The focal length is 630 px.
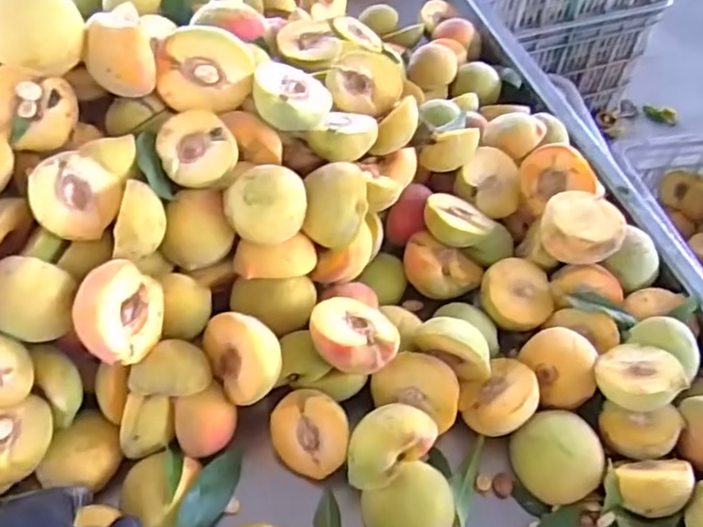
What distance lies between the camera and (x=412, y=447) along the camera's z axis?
417 mm

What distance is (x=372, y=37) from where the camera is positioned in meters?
0.695

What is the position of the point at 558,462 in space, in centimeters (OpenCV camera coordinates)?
(14.7, 14.1, 44.9)

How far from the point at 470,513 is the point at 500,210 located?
11.05 inches

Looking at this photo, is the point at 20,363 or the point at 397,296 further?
the point at 397,296

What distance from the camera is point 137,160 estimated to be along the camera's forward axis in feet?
1.514

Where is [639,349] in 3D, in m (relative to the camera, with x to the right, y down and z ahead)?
(0.220, 0.066, 0.482)

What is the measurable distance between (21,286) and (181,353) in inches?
4.25

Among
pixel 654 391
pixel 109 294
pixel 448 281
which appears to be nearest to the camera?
pixel 109 294

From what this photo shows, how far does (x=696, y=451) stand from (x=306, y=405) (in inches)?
11.20

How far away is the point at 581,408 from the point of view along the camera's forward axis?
0.491 m

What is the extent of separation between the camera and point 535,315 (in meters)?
0.531

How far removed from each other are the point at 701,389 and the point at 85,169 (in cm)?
50.6

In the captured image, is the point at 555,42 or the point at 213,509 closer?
the point at 213,509

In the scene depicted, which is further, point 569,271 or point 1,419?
point 569,271

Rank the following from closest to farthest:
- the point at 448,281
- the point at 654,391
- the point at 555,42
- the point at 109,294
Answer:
the point at 109,294
the point at 654,391
the point at 448,281
the point at 555,42

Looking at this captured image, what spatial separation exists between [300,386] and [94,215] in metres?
0.188

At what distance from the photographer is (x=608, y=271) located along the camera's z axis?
0.531 m

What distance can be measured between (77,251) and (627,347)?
0.410 m

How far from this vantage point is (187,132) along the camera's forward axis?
460 mm

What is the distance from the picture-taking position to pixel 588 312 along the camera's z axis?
51.5 centimetres

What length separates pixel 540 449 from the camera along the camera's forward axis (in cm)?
45.9

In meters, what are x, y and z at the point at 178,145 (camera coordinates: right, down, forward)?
(-0.125, -0.086, 0.459)
